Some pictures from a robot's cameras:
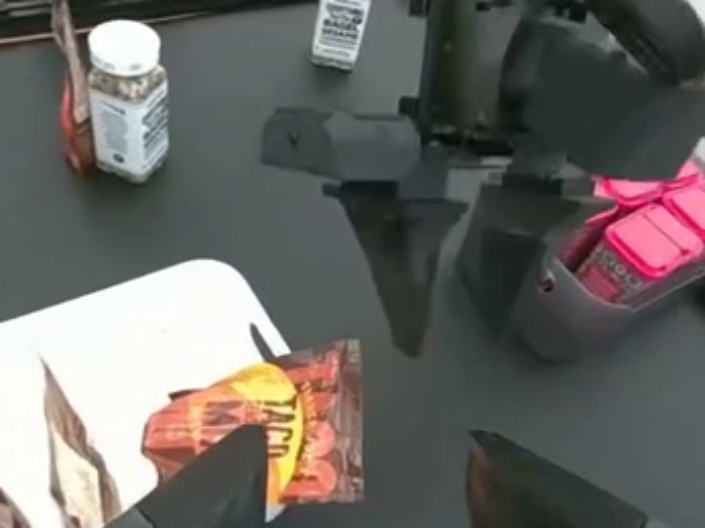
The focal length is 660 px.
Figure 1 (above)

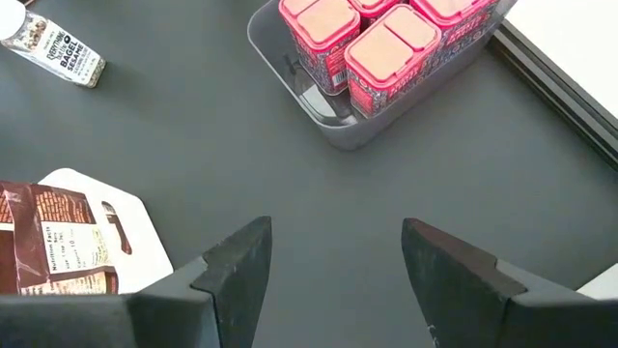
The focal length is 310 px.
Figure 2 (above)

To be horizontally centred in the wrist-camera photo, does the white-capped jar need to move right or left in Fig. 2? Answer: Right.
